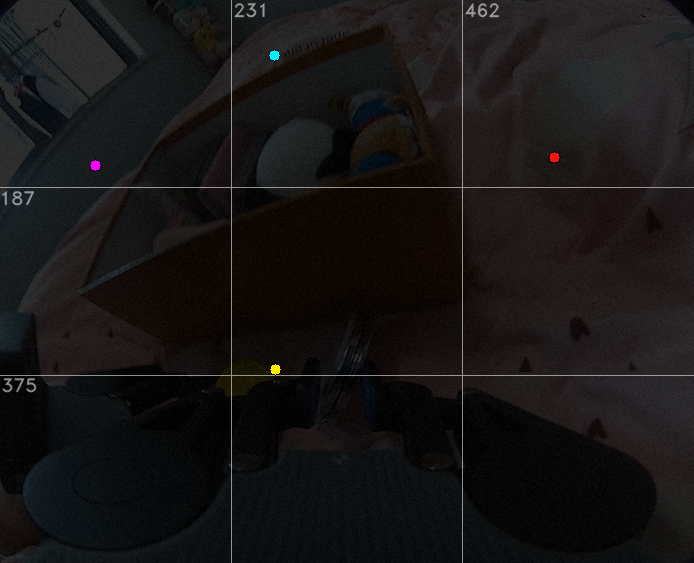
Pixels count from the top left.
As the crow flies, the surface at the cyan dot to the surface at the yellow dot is 68.9 cm.
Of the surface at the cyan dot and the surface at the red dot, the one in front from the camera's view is the surface at the red dot.
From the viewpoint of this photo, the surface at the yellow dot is 22.8 cm away.
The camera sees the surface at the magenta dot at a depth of 119.4 cm.
